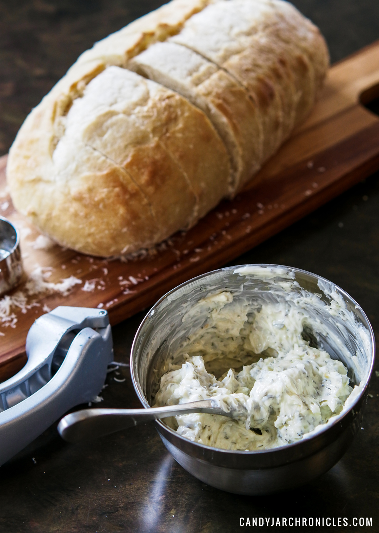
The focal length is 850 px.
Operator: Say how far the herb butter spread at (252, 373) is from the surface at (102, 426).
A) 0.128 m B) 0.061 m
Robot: A
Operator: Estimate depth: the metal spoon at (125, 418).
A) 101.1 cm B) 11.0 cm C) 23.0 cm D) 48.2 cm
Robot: D
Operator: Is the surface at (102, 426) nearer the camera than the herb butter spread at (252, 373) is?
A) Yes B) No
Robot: A
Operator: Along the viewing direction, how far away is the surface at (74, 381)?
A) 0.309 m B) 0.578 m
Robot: B
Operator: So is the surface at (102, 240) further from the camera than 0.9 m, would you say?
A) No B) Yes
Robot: A
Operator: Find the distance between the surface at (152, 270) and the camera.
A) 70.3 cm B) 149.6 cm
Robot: A
